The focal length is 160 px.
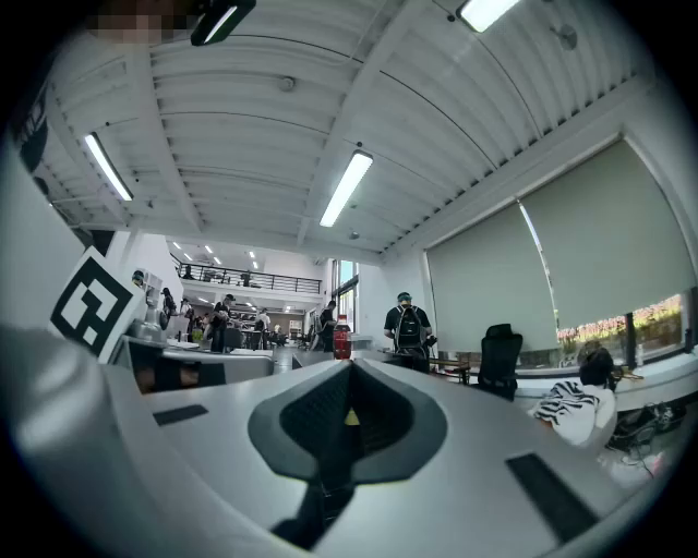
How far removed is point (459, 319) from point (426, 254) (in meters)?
1.245

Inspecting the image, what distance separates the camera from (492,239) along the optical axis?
1722 millimetres

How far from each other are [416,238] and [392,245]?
0.651 metres

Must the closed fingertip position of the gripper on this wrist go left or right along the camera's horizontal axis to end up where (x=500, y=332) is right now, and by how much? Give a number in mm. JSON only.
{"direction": "right", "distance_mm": 1602}

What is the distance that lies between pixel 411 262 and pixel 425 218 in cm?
80.1

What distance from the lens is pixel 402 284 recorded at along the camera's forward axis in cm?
301.8

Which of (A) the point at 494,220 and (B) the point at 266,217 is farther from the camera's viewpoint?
(B) the point at 266,217

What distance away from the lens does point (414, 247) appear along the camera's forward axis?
2.803 metres

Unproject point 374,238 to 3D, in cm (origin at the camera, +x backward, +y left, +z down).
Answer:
(-306.0, -43.7, -76.0)

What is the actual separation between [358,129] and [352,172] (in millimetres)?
429

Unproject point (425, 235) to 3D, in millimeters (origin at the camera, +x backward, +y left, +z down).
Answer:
(-2541, -1225, -696)

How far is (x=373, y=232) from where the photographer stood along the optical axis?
2.887m

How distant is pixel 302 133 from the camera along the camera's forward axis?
1203 millimetres

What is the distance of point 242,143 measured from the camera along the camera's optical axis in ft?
3.859

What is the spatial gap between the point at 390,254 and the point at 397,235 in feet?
1.569

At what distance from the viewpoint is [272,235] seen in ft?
9.028

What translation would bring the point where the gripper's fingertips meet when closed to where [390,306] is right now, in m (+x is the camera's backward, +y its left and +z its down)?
(-3.173, -0.810, 0.534)

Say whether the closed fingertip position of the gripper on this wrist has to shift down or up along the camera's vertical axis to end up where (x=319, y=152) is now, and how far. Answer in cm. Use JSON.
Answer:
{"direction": "up", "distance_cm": 132.7}

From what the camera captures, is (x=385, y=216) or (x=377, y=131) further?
(x=385, y=216)

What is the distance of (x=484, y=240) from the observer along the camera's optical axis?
5.970 feet

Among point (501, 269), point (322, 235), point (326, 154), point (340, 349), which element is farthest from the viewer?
point (322, 235)

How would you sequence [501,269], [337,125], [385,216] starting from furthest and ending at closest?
[385,216]
[501,269]
[337,125]

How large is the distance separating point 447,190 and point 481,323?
5.943 ft

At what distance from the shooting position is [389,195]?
2028 millimetres

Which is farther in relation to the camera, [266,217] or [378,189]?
[266,217]

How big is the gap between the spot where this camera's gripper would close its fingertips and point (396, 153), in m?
1.943

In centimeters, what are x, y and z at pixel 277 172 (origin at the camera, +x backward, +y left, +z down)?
(-160.0, 84.4, -120.3)
